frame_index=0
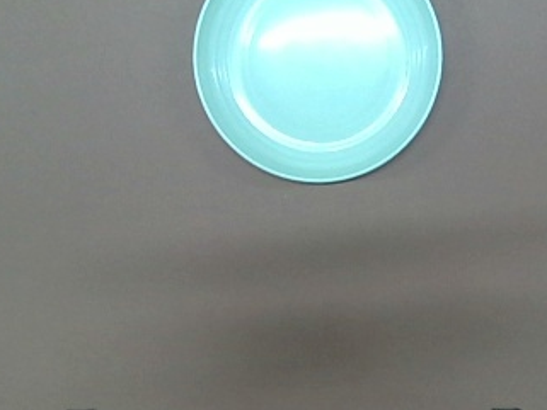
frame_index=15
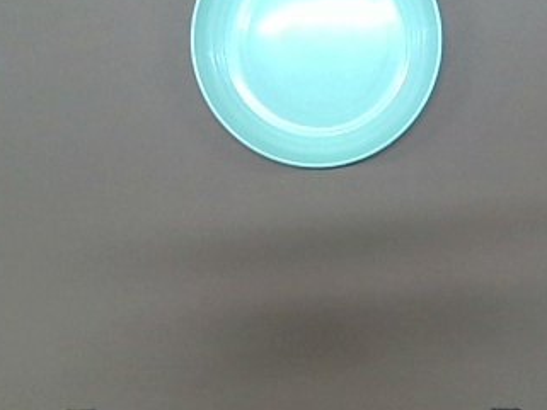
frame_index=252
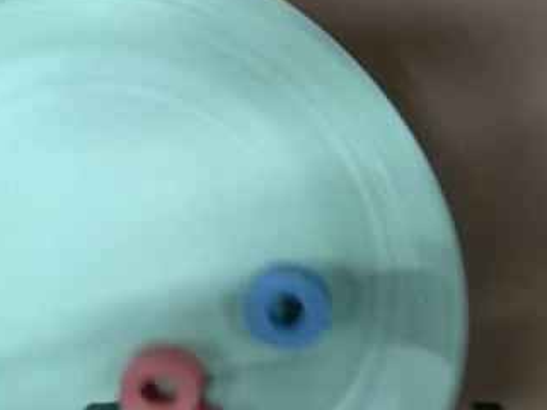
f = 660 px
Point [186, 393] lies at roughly 20 cm from the camera.
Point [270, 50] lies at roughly 16 cm from the camera.
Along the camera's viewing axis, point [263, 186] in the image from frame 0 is 56 cm out.
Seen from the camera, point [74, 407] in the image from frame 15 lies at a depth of 62 cm.
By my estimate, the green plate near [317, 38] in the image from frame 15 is 53 cm from the camera.
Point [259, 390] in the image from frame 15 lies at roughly 59 cm from the camera.
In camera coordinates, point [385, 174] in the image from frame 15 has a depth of 55 cm.
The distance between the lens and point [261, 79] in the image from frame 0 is 54 cm.
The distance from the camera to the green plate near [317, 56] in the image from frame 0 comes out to 54 cm.
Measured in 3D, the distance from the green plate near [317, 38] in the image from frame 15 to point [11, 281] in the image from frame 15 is 34 cm.
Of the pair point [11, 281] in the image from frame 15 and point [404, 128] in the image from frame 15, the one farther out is point [11, 281] in the image from frame 15.
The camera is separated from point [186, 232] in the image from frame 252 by 19 cm.
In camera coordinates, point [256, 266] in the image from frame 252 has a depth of 19 cm.
